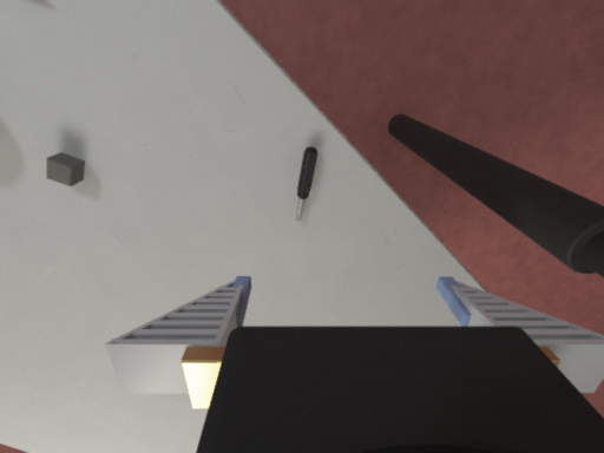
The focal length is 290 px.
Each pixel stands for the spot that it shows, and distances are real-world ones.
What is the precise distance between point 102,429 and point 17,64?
0.683 meters

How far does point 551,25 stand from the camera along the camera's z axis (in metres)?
1.008

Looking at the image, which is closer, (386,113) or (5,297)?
(5,297)

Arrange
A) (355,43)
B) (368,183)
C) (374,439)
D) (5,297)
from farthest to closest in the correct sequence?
(355,43)
(5,297)
(368,183)
(374,439)

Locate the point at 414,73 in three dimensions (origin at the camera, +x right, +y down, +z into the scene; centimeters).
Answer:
(41.3, -55.9, 107.3)

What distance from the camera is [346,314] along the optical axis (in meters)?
0.465

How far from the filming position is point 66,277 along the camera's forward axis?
0.421 meters

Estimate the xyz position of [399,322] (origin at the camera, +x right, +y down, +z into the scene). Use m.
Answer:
(0.158, 0.156, 0.476)

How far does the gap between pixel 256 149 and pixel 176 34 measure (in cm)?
13.0

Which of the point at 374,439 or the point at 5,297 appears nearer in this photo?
the point at 374,439

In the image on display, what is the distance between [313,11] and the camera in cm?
97.8

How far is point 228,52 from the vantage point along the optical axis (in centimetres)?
29.0

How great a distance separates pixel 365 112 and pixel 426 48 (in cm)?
28.8

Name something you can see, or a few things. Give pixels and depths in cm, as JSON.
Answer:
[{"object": "screwdriver", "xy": [306, 178], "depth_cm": 33.9}, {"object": "cube", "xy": [65, 169], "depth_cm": 31.9}]

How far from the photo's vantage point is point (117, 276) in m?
0.421

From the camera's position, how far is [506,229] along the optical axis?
4.593 feet

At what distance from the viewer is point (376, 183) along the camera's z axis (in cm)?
35.9

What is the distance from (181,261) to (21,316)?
285 millimetres
